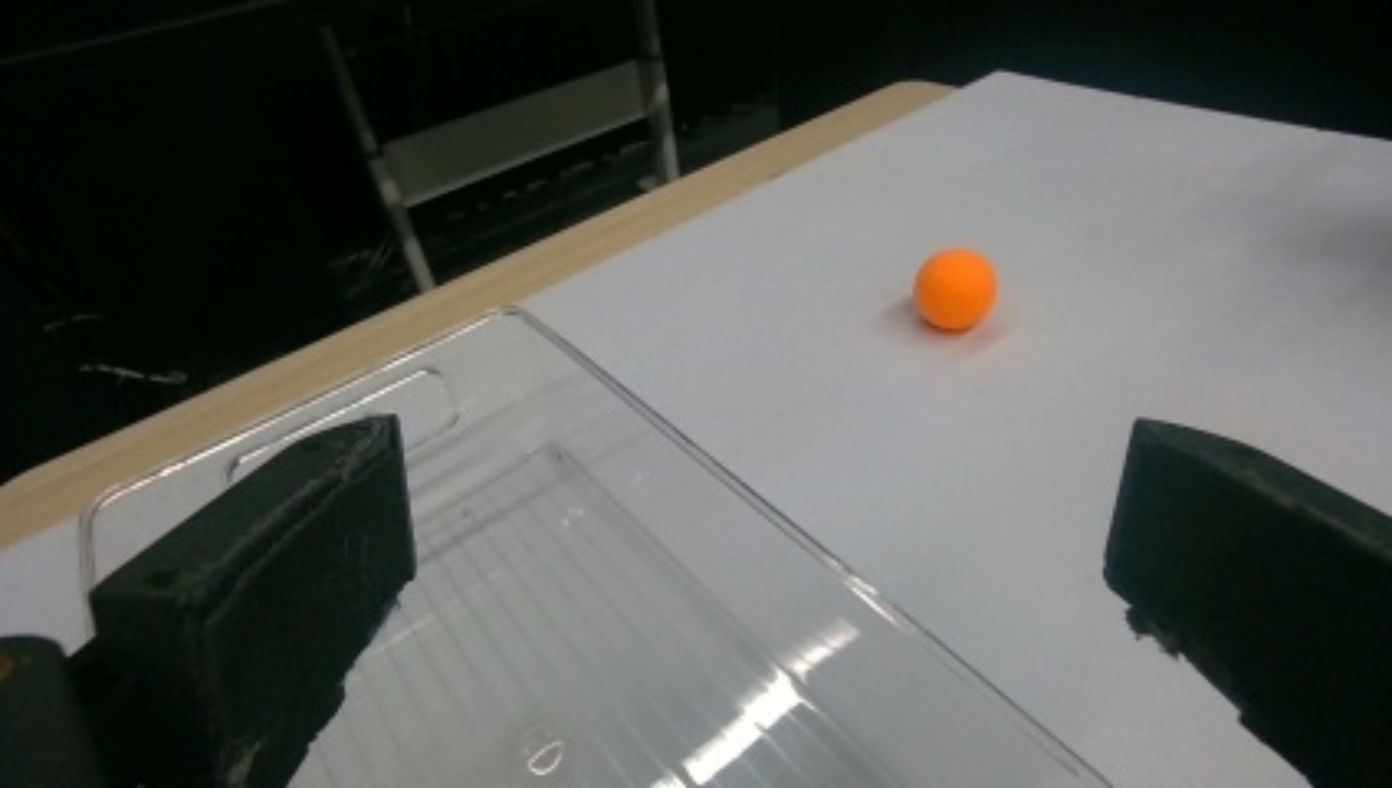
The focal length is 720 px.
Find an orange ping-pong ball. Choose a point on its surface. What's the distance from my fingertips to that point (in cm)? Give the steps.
Where the fingertips would meet: pixel (756, 441), depth ≈ 11.4 cm
Orange ping-pong ball: pixel (953, 284), depth ≈ 35.0 cm
Ahead = object depth - fingertip depth = 35.0 - 11.4 = 23.6 cm
Right of the fingertips ≈ 11.7 cm
Down from the fingertips ≈ -6.2 cm
Straight-line distance = √(ahead² + right² + down²) = √(23.6² + 11.7² + (-6.2)²) = 27.1 cm
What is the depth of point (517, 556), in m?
0.292
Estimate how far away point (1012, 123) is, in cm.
56.6
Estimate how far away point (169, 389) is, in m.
1.377
